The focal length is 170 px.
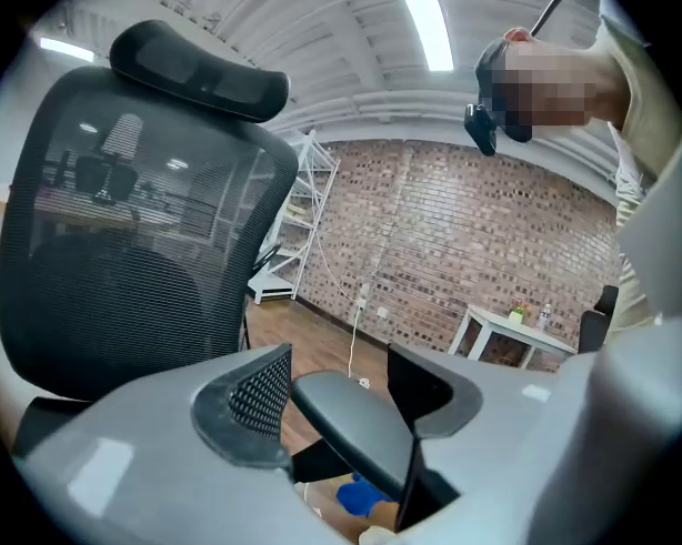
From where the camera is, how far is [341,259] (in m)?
1.970

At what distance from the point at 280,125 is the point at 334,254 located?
102.07 inches

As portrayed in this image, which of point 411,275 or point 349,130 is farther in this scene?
point 349,130

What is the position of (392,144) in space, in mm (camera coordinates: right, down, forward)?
(641, -1566, 1702)

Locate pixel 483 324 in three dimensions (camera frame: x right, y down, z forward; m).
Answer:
(0.904, 0.338, 0.857)

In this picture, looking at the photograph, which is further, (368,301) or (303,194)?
(303,194)

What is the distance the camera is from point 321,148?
1.666m

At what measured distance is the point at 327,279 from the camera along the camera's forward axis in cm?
205.0

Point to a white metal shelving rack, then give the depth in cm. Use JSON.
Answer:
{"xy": [297, 220], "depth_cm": 184.6}

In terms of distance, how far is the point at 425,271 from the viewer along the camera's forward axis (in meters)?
1.528

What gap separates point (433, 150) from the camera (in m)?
1.475

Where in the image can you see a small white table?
(519, 331)

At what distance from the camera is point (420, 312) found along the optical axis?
5.031 ft

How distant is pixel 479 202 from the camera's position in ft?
4.201

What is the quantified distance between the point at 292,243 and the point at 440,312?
2028mm

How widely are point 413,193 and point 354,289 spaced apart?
1222mm

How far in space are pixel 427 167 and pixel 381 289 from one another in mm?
1429

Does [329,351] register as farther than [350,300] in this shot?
No

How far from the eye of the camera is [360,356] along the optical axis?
4.691 ft

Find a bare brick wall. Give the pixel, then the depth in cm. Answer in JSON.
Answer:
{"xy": [480, 243], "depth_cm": 128.6}
